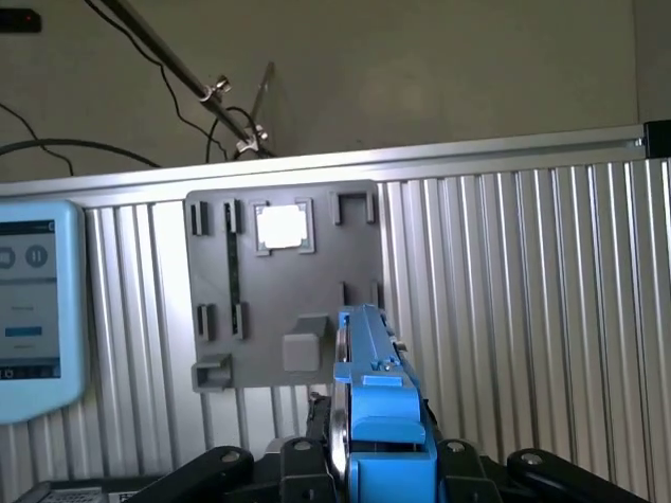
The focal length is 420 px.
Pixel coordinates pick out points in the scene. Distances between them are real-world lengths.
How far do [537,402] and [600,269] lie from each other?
0.527ft

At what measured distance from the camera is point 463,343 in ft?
1.48

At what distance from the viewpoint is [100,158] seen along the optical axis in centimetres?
132.5

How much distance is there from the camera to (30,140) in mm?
1329

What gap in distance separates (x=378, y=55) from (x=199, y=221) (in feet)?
3.58

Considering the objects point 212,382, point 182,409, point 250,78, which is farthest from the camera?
point 250,78

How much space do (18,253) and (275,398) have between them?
12.22 inches

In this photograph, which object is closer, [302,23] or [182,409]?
[182,409]

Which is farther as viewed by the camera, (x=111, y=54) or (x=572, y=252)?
(x=111, y=54)

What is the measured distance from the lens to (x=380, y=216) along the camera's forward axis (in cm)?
45.1

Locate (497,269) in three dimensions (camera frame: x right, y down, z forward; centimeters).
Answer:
(17.6, 2.0, 45.0)

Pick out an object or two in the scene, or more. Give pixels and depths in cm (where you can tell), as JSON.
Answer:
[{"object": "disk", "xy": [339, 432]}, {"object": "screen", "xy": [29, 305], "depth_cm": 42.6}, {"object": "holder", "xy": [284, 284], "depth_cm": 44.8}]

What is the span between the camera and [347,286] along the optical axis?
448 mm

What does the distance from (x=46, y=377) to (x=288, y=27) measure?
1231 mm

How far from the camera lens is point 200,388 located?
41.4cm

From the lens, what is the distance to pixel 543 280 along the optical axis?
1.479 ft

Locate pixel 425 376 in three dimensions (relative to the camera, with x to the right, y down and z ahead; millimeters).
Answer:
(99, 137, 453)

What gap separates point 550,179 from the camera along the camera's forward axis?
0.45 meters
